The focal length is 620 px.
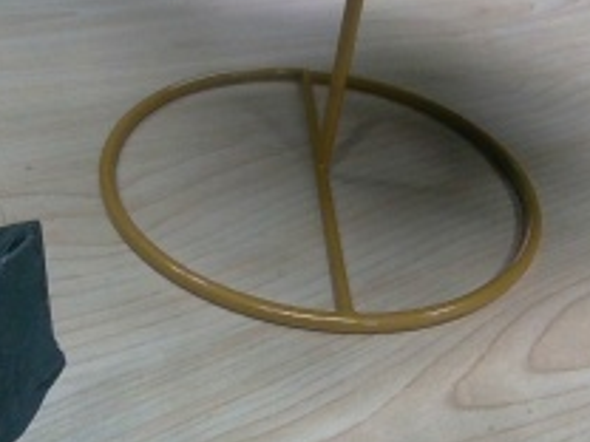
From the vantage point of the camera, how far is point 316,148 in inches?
9.76

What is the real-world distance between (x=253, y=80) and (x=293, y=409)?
0.183m

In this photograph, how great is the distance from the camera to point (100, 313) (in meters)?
0.168

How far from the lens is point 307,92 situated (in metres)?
0.287

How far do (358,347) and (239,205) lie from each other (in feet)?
0.230

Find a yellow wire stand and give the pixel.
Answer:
[321, 196]

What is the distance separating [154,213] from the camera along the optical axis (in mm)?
206

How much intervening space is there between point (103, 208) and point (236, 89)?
0.105 metres

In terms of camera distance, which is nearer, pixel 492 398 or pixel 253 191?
pixel 492 398

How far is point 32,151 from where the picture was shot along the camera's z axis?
0.225 meters

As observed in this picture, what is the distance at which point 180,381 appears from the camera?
154 mm

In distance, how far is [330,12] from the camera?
0.377 metres

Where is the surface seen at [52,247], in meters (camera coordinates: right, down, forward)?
(-0.075, 0.008, 0.187)

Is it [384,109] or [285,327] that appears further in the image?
[384,109]

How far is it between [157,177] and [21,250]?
5.61 inches

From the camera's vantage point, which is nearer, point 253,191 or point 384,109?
point 253,191

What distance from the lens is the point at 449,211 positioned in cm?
22.9

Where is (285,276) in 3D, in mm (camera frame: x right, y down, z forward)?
(-3, 17, 190)
